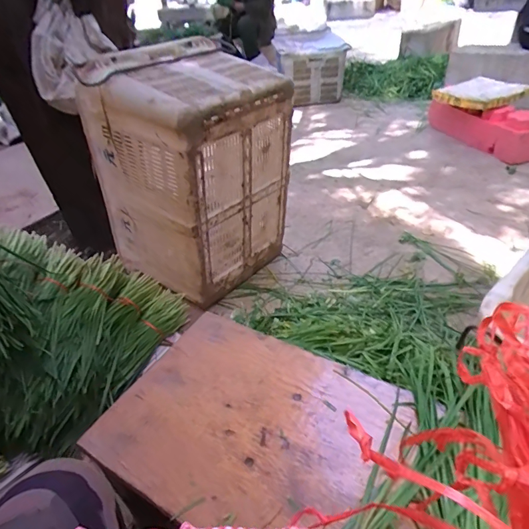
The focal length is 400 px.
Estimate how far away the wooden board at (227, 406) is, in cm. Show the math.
Edge pixels: (88, 429), (416, 427)
Physical span ≈ 46.6 cm
Span in the image = sqrt((416 - 88)^2 + (429 - 427)^2) = 328 px
Depth = focal length * physical span / span in the image = 400 * 46.6 / 328 = 56.8 cm
